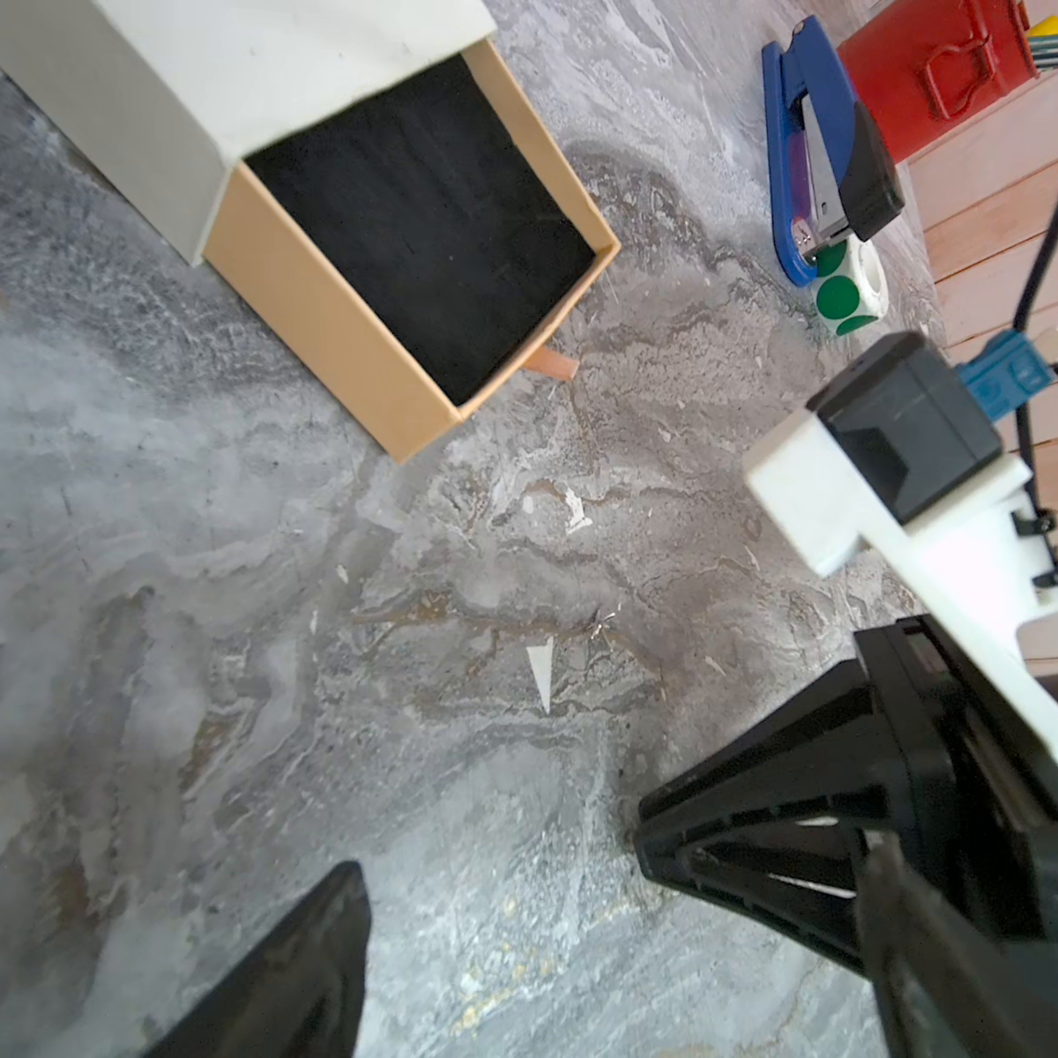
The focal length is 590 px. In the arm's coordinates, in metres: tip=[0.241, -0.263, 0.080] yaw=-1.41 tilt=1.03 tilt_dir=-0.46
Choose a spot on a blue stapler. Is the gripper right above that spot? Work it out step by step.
Blue stapler: at (833, 170)
Going straight down, the gripper lands at: (421, 833)
Offset right in the picture ≈ 0.189 m
Offset up in the picture ≈ 0.296 m
Picture right, in the arm's axes = (cos(yaw), sin(yaw)) = (cos(-1.41), sin(-1.41)) = (0.160, -0.987)
Picture up, in the arm's axes = (-sin(yaw), cos(yaw)) = (0.987, 0.160)
Move = offset right × picture right + offset up × picture up = 0.189 × (0.160, -0.987) + 0.296 × (0.987, 0.160) = (0.322, -0.139) m
Goal = tip + move = (0.241, -0.263) + (0.322, -0.139) = (0.563, -0.402) m
Distance to move = √(0.322² + (-0.139)²) = 0.351 m
Lined up (within 0.02 m)? 0.351 ≥ 0.02, so no
